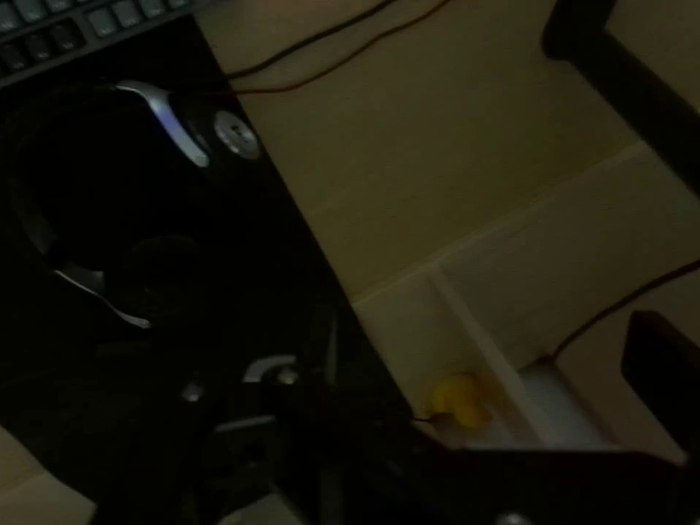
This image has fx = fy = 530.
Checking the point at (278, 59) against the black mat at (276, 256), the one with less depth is the point at (278, 59).
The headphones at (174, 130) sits 47 cm from the camera.
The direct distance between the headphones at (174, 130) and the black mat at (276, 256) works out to 17 cm.
